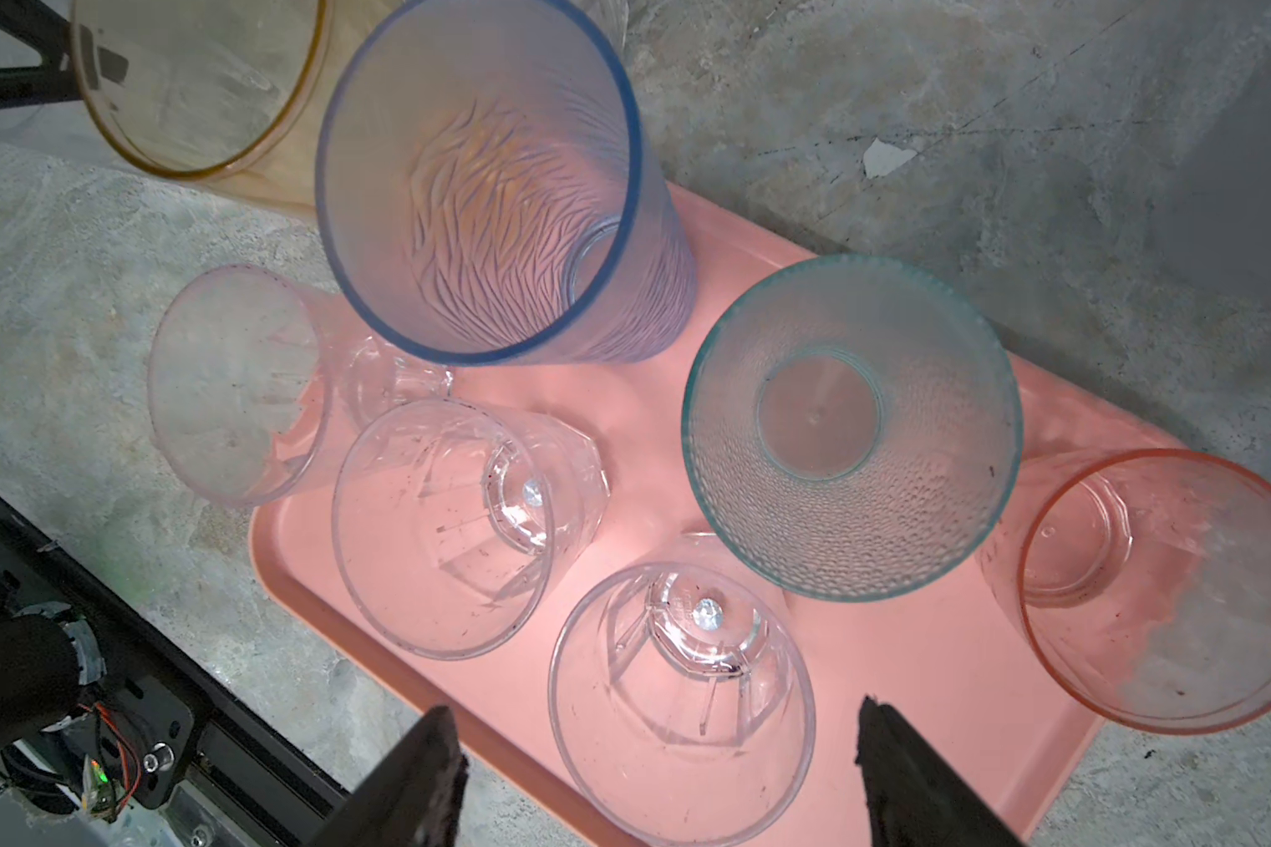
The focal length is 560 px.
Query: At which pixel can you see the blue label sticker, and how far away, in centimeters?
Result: not in the image
Query: Where in the image can you see the teal tumbler?
Result: (851, 425)
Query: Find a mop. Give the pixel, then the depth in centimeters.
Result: not found
